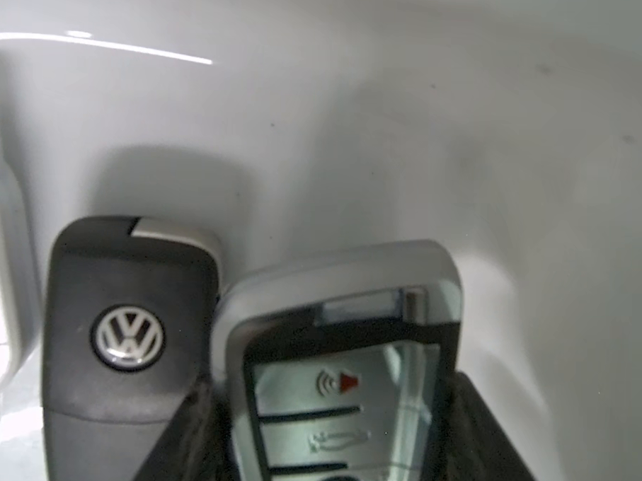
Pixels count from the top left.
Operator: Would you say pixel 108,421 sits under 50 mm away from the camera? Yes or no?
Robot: No
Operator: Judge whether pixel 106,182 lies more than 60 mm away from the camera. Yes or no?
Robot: Yes
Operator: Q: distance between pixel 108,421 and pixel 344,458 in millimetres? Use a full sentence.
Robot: Between pixel 108,421 and pixel 344,458, the distance is 48 mm.
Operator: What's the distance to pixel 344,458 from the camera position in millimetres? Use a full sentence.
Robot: Looking through the camera, pixel 344,458 is about 88 mm away.
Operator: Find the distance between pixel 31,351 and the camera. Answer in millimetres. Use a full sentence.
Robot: Looking through the camera, pixel 31,351 is about 107 mm away.
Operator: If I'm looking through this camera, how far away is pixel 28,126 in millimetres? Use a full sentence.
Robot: The estimated depth of pixel 28,126 from the camera is 92 mm.
